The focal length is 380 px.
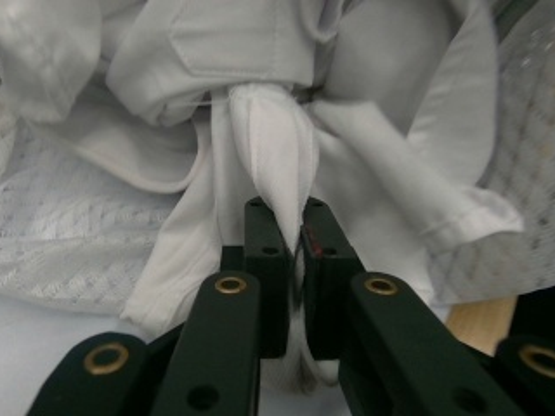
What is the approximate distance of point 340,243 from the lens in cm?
8.4

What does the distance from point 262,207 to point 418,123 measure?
66 millimetres

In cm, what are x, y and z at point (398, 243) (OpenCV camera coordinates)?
(3.7, 1.1, 11.8)

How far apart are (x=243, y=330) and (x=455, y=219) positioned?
7.4 centimetres

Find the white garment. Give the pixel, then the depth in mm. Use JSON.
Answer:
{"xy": [261, 96], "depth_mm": 102}

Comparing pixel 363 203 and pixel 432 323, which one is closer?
pixel 432 323

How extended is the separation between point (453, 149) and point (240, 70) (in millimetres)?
76

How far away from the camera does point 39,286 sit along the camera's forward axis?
11.3 centimetres

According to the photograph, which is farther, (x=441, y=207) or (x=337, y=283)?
(x=441, y=207)

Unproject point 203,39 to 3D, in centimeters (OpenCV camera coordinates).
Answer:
(-2.0, -4.5, 9.9)

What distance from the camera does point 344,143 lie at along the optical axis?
0.377 ft

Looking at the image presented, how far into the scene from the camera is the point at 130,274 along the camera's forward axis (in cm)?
12.5

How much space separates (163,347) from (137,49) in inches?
3.15

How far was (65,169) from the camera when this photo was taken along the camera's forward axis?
0.141m

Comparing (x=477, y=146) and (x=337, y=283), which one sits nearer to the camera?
(x=337, y=283)

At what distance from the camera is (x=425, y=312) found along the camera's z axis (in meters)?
0.067

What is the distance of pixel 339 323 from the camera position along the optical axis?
0.082 m

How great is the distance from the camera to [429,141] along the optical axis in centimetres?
13.2
